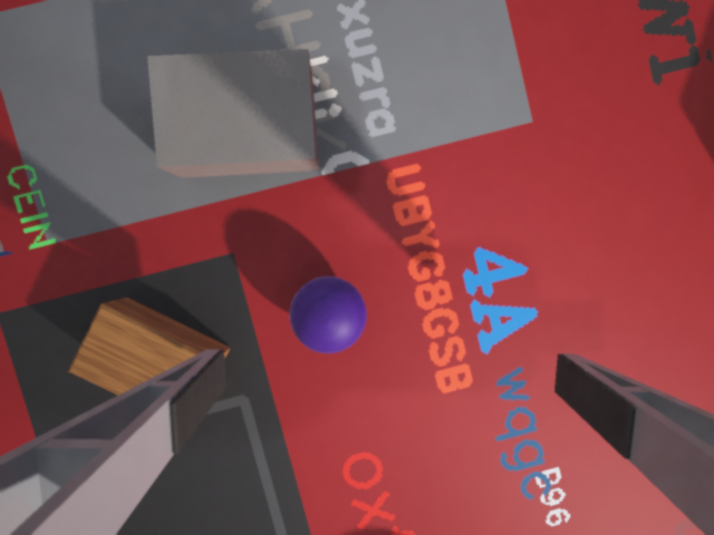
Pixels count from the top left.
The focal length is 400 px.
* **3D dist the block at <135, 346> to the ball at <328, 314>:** 0.06 meters
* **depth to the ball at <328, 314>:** 0.13 meters
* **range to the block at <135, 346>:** 0.13 meters
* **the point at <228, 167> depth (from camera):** 0.13 meters
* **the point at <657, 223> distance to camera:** 0.15 meters
